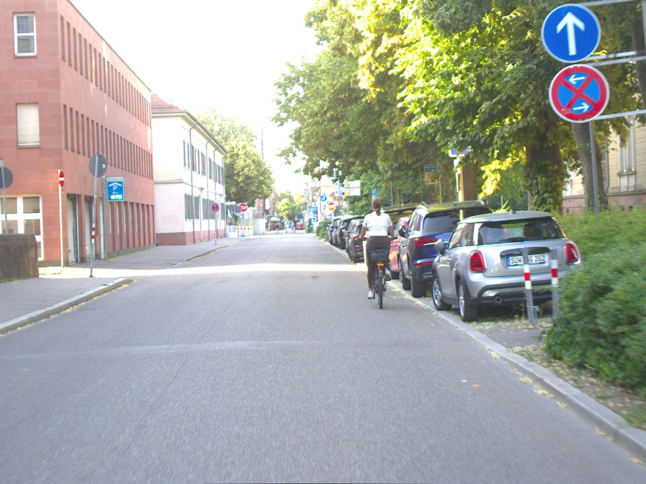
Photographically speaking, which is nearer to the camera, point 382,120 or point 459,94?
point 459,94

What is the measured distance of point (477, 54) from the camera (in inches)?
1375

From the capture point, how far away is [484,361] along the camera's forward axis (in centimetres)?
1434

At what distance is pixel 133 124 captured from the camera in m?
65.2

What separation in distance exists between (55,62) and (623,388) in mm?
37294

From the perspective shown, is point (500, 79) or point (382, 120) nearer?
point (500, 79)

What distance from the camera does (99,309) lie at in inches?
1024

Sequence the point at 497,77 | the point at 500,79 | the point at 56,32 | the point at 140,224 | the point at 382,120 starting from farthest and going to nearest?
the point at 140,224 > the point at 382,120 > the point at 56,32 > the point at 497,77 > the point at 500,79

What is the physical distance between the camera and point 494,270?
18.3m

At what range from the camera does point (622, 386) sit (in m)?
11.3

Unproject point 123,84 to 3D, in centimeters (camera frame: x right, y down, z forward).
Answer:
(-890, -699, 6157)

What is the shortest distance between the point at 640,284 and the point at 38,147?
121 ft

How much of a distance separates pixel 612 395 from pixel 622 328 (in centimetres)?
56

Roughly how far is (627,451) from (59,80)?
128 ft

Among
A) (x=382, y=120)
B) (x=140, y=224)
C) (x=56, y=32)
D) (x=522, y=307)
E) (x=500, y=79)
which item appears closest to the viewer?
(x=522, y=307)

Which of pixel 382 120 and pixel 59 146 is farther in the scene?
pixel 382 120

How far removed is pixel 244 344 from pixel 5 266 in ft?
54.6

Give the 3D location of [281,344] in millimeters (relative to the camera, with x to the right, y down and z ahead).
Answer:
(-490, 1204, 16308)

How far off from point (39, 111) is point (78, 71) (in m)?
2.18

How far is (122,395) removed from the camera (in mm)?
11870

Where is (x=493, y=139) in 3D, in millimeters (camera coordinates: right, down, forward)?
(4377, -2613, 35443)

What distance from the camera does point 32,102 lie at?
46068mm

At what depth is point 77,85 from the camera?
4711 centimetres
